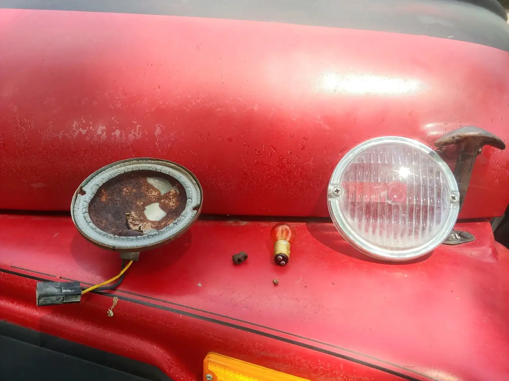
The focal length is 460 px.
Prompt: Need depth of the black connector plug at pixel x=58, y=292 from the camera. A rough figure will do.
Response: 0.44 m.

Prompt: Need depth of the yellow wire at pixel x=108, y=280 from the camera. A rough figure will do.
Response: 0.45 m.

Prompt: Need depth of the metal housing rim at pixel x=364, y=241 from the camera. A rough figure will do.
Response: 0.47 m.

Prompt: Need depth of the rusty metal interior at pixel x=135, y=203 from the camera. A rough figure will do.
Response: 0.48 m.

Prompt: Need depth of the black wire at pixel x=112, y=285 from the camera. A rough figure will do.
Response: 0.45 m.

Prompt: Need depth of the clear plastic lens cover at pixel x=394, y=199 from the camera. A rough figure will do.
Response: 0.46 m.

